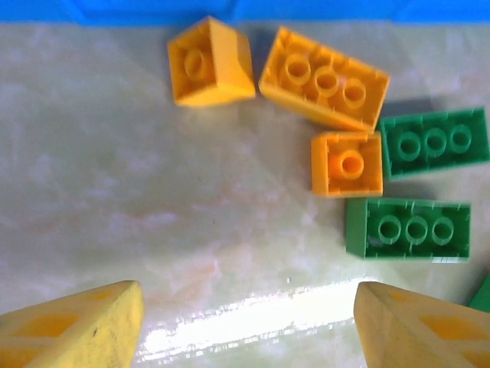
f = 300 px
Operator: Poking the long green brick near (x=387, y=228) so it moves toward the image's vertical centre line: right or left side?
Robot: Right.
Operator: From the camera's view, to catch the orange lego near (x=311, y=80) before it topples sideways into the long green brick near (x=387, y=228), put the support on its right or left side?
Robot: Right.
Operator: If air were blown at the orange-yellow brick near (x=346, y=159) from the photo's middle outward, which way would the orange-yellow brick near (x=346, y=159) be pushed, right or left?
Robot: Right.
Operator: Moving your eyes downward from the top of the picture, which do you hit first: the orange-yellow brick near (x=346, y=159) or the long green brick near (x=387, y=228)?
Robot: The orange-yellow brick.
